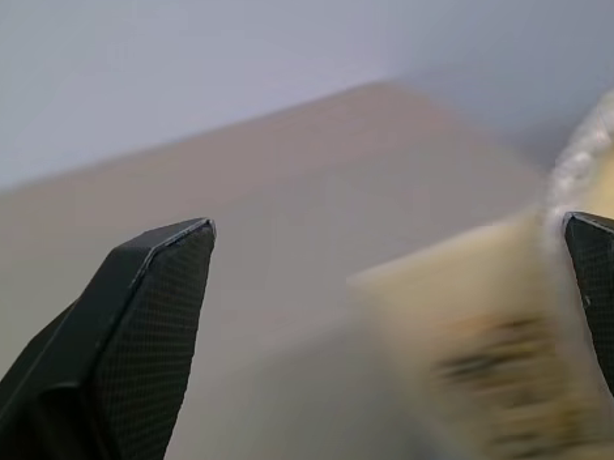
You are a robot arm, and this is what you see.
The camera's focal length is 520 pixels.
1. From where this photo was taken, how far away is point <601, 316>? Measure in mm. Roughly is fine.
86 mm.
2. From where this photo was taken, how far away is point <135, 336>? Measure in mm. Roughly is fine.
70 mm.
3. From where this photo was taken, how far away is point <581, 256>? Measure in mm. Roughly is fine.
92 mm.
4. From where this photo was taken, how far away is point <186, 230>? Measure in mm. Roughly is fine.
92 mm.
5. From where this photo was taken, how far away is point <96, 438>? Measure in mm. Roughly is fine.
63 mm.
